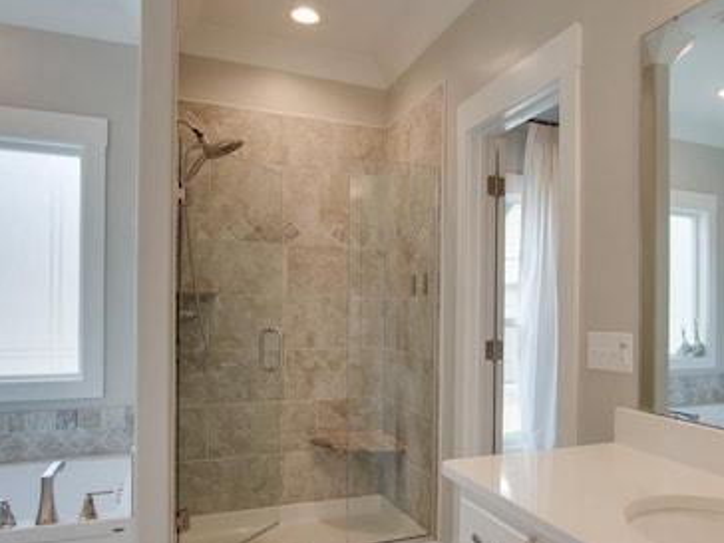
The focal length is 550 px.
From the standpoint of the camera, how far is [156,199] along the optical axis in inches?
89.9

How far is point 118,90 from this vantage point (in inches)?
128

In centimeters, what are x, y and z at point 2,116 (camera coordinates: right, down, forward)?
(-172, -74, 308)

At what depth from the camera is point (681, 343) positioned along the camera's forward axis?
4.57 feet

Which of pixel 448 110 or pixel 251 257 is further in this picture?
pixel 251 257

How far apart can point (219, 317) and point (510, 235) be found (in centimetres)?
177

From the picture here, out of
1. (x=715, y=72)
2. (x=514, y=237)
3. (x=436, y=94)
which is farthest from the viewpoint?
(x=514, y=237)

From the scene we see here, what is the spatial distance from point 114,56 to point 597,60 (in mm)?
2593

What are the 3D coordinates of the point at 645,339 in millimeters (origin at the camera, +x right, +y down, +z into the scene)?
(803, 191, 1455)

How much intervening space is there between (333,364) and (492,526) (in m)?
2.32

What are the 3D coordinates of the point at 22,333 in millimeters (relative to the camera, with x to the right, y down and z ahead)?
(-1717, 336, 3141)

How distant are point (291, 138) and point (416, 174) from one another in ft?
2.86

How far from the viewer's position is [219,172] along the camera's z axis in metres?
3.12

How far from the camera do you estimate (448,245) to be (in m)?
2.65

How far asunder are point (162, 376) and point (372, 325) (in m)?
1.32

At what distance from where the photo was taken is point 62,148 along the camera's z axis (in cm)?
319

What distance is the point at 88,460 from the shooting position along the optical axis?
9.77 ft

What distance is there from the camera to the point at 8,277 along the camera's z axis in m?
3.16

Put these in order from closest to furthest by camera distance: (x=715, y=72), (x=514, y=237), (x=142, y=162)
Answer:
(x=715, y=72) < (x=142, y=162) < (x=514, y=237)

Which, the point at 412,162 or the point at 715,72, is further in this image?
the point at 412,162

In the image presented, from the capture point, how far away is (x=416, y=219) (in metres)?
2.95

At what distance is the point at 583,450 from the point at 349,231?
7.45 ft

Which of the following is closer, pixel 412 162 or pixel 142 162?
pixel 142 162
